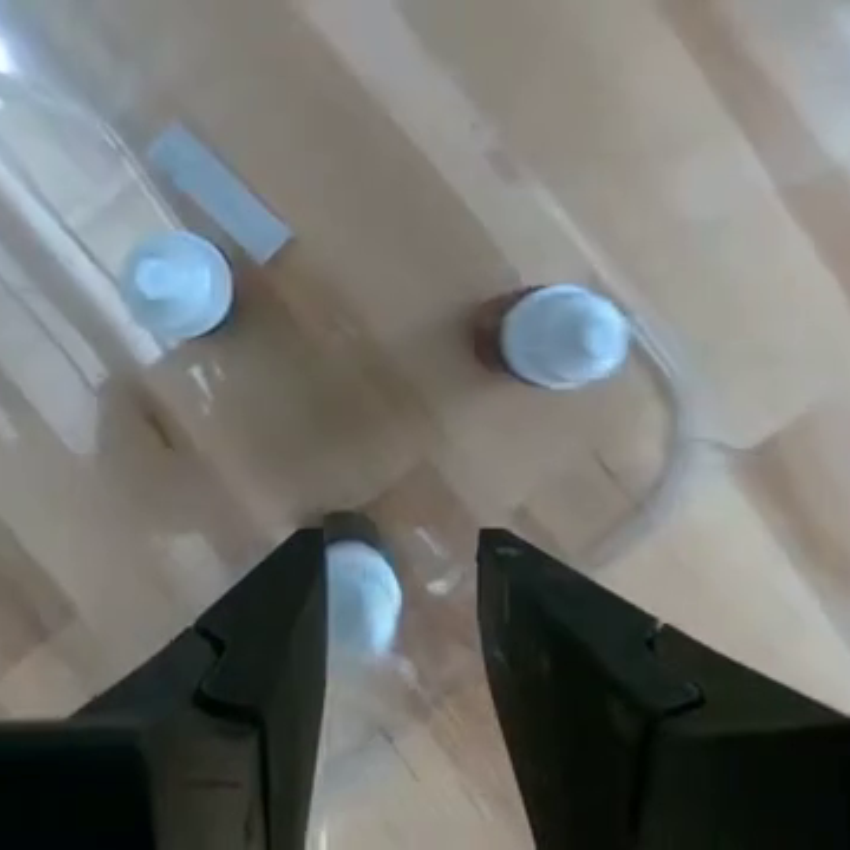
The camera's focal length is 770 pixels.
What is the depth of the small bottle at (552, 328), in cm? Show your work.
Actual size ~ 1.7 cm
Endpoints: (552, 286), (552, 388)
Size in the image = 388 - 286 = 102 px
Distance = focal length * actual size / size in the image = 770 * 1.7 / 102 = 12.8 cm
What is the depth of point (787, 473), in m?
0.170
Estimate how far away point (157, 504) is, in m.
0.167
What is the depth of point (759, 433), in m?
0.169
